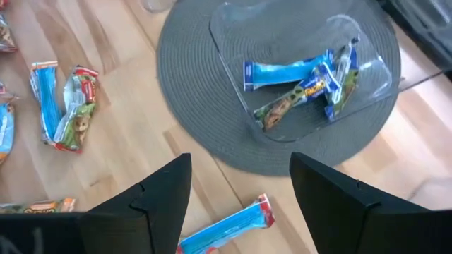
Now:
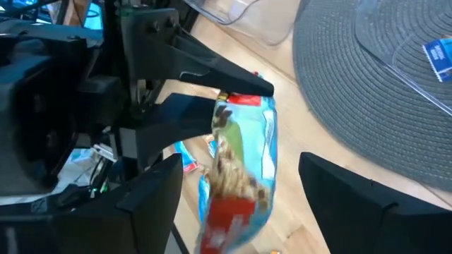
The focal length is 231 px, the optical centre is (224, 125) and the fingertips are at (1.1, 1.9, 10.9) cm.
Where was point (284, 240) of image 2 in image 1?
[86, 188]
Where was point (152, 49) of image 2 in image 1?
out of view
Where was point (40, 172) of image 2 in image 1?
out of view
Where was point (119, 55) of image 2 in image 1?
out of view
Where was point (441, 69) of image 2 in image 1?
[247, 82]
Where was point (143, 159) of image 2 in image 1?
out of view
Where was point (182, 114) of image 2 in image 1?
out of view
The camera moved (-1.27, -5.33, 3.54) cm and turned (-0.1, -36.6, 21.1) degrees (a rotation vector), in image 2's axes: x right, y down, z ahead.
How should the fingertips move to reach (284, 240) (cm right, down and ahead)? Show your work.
Match in image 1: (86, 188)
Lens distortion: small
Without the rotation = (86, 188) rotated by (0.1, 36.6, -21.1) degrees = (272, 195)
Parallax in y = 195 - 240 = -45 px
Pixels from centre = 195 - 125 = 70 px
Depth = (focal length * move down - pixels from centre * move ahead) / parallax = (231 * (-5.33) - 70 * 3.54) / (-45) = (-1231.23 - 247.8) / (-45) = -1479.03 / (-45) = 32.9 cm
Right of the camera ≈ 8.7 cm
Down from the camera ≈ 16.6 cm
Offset = (right, down, depth) - fingertips = (8.7, 16.6, 32.9) - (1.1, 1.9, 10.9) = (7.6, 14.7, 22.0) cm
Would closing now pinch that exact spot? no
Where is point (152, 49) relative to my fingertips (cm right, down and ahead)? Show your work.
Match in image 1: out of view, so can't triangulate
Estimated depth ≈ 11.6 cm
Right of the camera = (x - centre x) * depth / focal length = (152 - 224) * 11.6 / 231 = -3.6 cm
Down from the camera = (y - centre y) * depth / focal length = (49 - 125) * 11.6 / 231 = -3.8 cm
Offset = (right, down, depth) - fingertips = (-3.6, -3.8, 11.6) - (1.1, 1.9, 10.9) = (-4.7, -5.7, 0.7) cm
Would closing now pinch that exact spot? no
